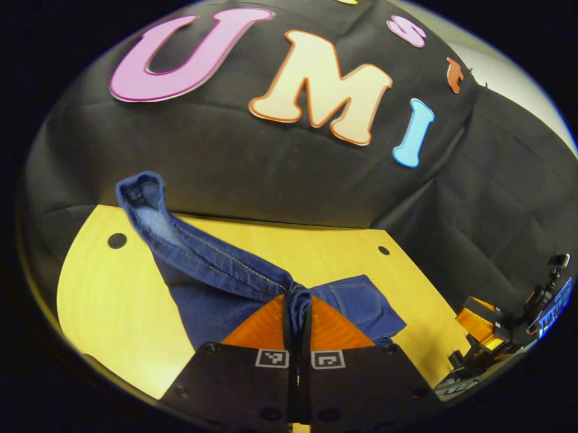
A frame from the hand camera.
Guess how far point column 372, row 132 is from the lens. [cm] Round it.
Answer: 46 cm
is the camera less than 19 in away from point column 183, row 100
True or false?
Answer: true
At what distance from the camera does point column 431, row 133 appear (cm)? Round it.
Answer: 52 cm
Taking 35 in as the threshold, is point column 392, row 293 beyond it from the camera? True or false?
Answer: false
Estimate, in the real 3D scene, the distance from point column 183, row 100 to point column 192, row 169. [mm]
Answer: 184 mm
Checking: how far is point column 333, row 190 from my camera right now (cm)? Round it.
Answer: 57 cm
